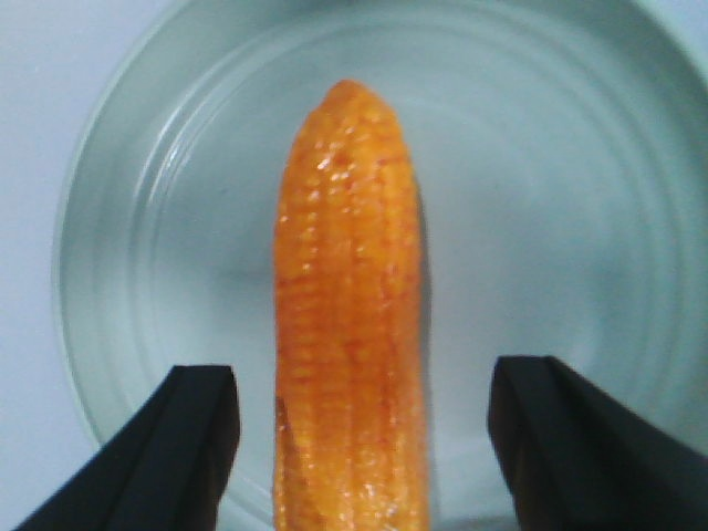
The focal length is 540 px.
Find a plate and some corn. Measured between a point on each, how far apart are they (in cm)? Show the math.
Plate: at (554, 116), depth ≈ 15.0 cm
Corn: at (350, 408), depth ≈ 13.6 cm
Gap across the image ≈ 9.5 cm
Depth gap = 15.0 − 13.6 = 1.4 cm
Straight-line distance = √(gap across the image² + depth gap²) = √(9.5² + 1.4²) = 9.6 cm
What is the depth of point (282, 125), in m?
0.171
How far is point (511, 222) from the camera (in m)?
0.158
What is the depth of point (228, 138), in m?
0.174
